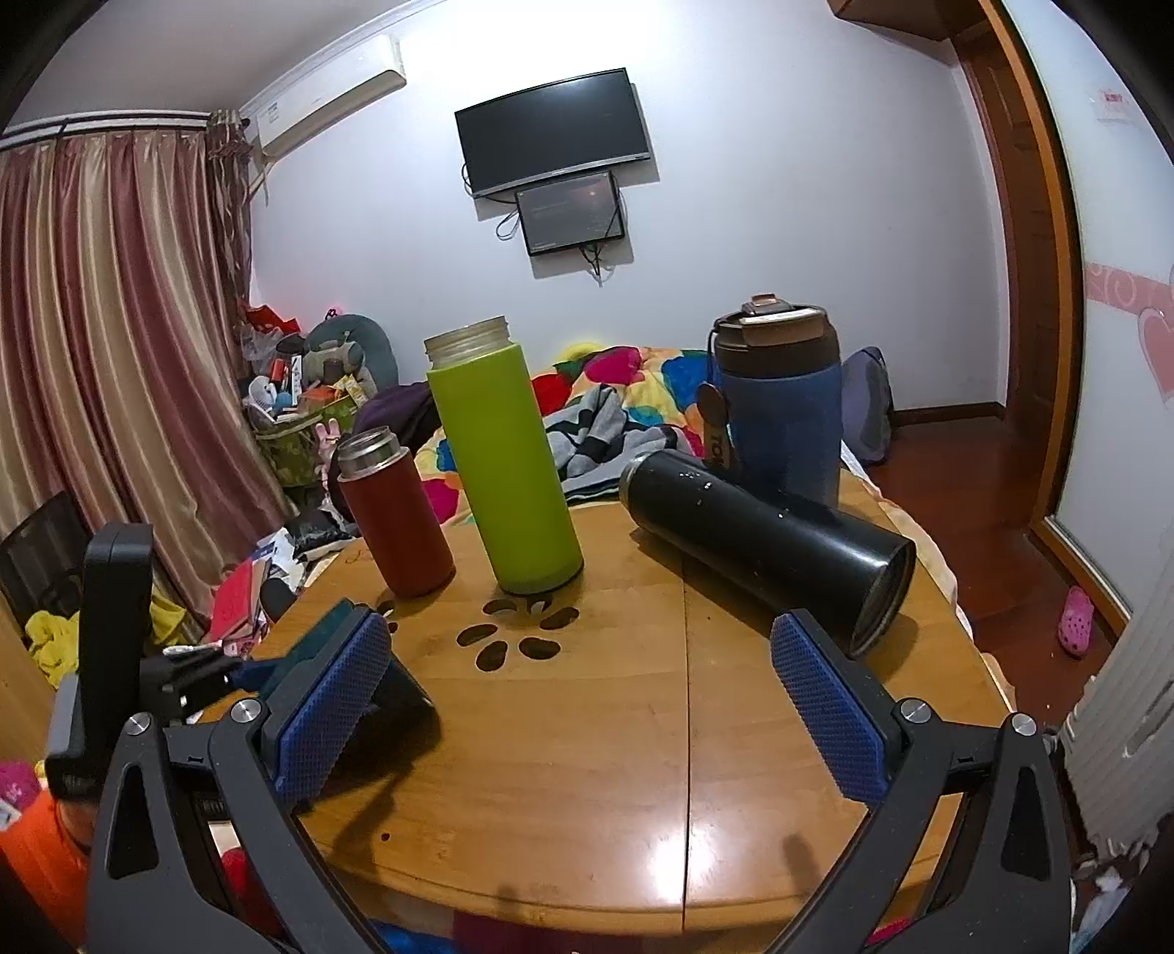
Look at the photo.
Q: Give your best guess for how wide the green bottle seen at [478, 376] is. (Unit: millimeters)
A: About 60 millimeters across.
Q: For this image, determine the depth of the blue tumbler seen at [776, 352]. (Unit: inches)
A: It's roughly 9.0 inches from the lens.
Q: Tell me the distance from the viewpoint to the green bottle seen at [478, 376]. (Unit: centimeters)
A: Somewhere near 25.2 centimeters.
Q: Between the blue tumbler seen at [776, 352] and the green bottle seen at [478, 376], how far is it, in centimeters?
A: Roughly 17.0 centimeters.
